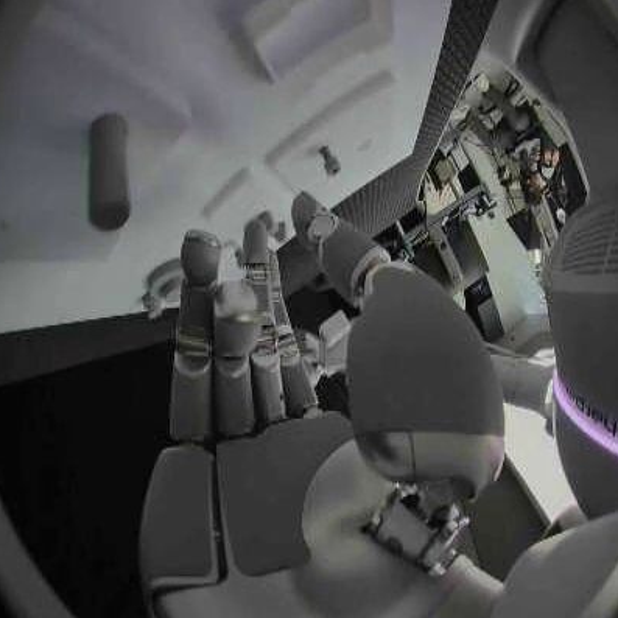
3D distance between the surface at (x=438, y=94) and the surface at (x=372, y=221): 0.358 m
the surface at (x=357, y=218) depth from viewpoint: 0.415 m
line length the surface at (x=324, y=136) to the surface at (x=464, y=276): 1.367 m
depth of the surface at (x=438, y=94): 0.148 m
the surface at (x=411, y=103) z distance from camera: 0.147 m
direct distance the surface at (x=411, y=103)–the surface at (x=357, y=218): 0.268 m
depth excess of the surface at (x=372, y=221) over the surface at (x=161, y=122): 0.430 m
